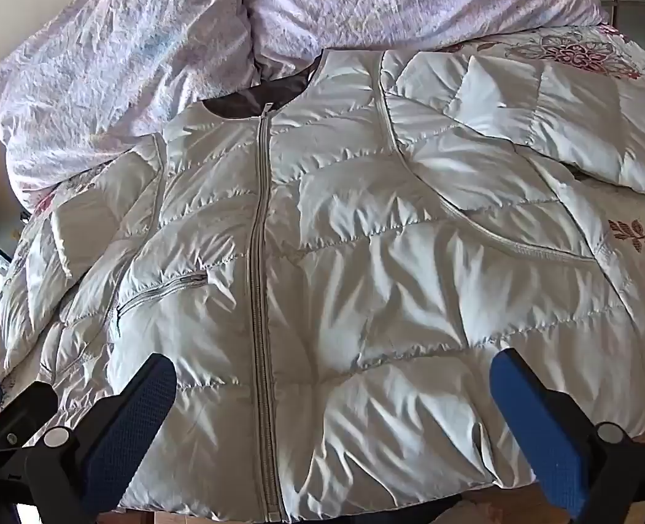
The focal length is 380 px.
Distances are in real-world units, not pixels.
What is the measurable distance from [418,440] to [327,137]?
1.019 ft

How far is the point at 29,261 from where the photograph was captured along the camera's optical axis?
459 millimetres

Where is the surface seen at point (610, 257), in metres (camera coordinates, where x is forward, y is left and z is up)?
(0.216, -0.208, 0.001)

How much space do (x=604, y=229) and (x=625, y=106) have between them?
187 mm

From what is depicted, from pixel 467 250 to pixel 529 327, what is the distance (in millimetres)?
71

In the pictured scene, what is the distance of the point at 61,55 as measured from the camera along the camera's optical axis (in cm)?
48.6

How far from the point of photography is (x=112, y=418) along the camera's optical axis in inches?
2.93

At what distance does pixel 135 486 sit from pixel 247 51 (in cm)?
56.9

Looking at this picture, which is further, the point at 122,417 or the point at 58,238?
the point at 58,238

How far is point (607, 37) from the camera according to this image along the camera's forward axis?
38.9 centimetres

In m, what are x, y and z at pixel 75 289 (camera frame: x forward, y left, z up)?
(0.397, 0.308, -0.037)

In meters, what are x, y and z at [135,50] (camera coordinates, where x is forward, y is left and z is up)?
(0.490, 0.308, 0.340)

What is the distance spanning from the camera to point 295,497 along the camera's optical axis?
20.1 cm

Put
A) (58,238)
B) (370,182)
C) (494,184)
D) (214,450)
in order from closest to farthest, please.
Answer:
(214,450), (494,184), (370,182), (58,238)

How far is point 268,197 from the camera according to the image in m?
0.37

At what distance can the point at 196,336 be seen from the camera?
0.27 m

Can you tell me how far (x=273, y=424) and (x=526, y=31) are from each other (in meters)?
0.62

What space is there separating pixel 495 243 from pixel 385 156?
0.14 m

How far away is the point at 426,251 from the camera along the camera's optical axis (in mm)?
264

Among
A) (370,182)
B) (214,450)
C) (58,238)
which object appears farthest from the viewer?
(58,238)

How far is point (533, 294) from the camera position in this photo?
0.22 meters

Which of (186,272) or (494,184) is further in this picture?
(186,272)
